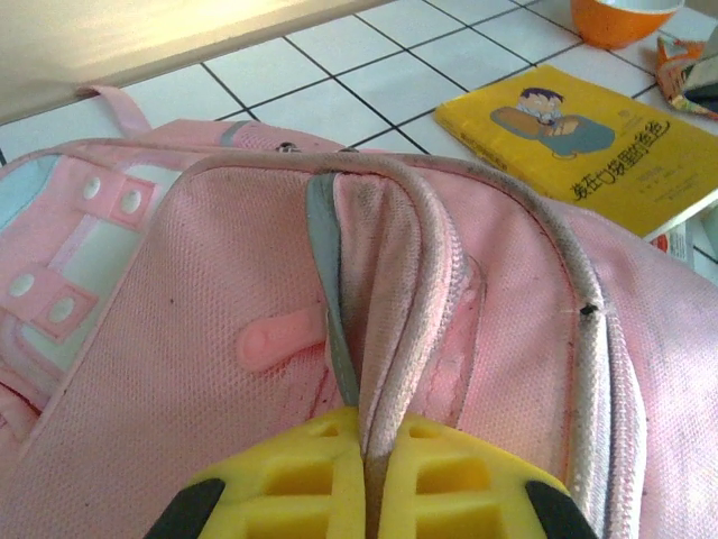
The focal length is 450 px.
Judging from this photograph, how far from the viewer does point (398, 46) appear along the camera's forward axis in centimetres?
50.0

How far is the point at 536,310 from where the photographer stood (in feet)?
0.340

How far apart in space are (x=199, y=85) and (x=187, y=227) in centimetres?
35.7

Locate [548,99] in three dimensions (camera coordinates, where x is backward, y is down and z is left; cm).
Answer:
(-41.5, -16.2, -18.0)

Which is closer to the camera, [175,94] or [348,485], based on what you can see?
[348,485]

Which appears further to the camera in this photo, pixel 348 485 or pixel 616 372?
pixel 616 372

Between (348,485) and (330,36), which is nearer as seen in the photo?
(348,485)

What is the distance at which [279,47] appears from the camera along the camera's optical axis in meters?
0.486

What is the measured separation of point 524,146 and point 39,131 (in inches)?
16.60

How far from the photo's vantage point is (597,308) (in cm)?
9.9

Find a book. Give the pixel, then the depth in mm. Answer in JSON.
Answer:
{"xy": [579, 140], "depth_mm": 372}

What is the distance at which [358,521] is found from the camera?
56 mm

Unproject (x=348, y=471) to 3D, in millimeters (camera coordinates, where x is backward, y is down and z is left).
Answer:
(-67, 30, 1)

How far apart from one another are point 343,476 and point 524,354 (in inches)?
2.10

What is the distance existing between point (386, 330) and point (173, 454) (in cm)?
7.6

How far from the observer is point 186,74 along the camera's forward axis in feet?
1.469

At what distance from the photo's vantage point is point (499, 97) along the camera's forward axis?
1.376 ft

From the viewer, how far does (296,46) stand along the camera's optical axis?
0.490 m
